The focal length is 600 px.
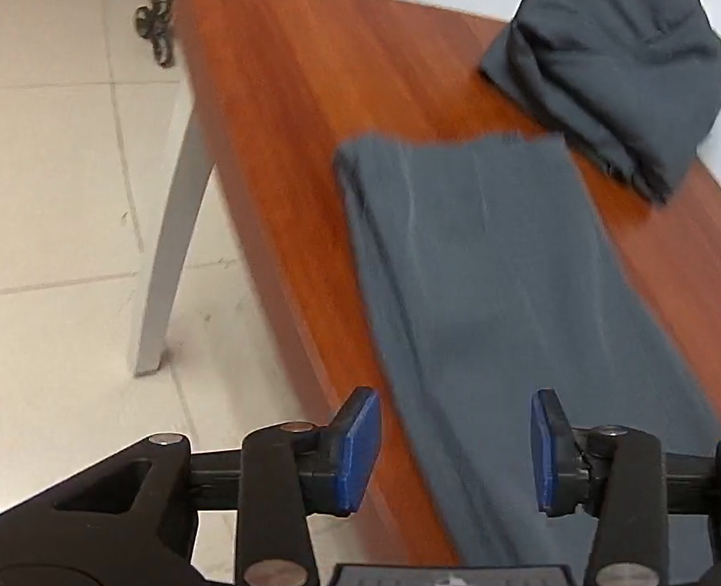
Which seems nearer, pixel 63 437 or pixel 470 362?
pixel 470 362

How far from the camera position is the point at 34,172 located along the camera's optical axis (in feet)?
3.993

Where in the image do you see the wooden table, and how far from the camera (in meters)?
[325,71], 0.502 meters

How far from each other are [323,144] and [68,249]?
93.2 centimetres

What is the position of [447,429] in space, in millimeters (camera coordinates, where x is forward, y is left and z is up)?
(332, -48, -78)

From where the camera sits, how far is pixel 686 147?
1.884ft

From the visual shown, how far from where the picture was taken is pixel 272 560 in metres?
0.067

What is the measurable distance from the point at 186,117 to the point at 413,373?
0.430 m

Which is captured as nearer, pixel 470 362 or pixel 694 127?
pixel 470 362

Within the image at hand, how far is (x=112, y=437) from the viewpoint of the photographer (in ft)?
3.310

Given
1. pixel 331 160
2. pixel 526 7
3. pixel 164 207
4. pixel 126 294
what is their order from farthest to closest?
pixel 126 294, pixel 164 207, pixel 526 7, pixel 331 160

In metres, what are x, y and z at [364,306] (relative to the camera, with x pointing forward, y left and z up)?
(0.356, -0.003, -0.008)

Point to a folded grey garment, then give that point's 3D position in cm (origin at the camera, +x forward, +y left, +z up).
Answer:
[510, 297], at (40.4, -10.3, -0.3)

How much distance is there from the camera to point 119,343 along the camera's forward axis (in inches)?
43.78

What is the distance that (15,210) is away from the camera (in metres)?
1.149

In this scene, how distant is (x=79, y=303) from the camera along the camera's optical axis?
111.5 cm

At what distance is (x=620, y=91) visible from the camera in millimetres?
547

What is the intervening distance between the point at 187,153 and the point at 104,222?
26.48 inches

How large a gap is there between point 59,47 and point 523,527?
1.686 meters
